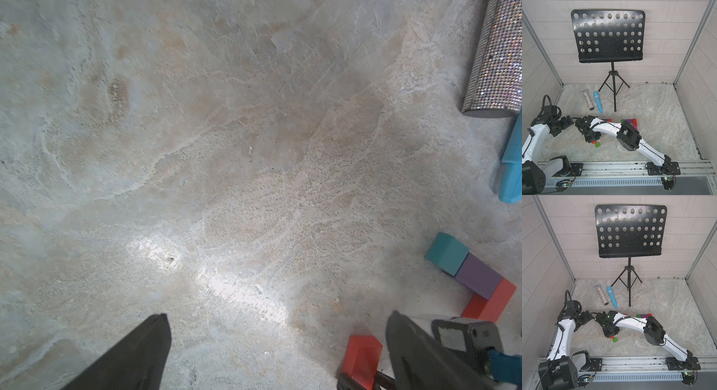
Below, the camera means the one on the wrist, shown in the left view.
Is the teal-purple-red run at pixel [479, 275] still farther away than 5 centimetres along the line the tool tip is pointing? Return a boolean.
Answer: true
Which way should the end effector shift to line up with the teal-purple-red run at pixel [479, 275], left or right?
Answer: right
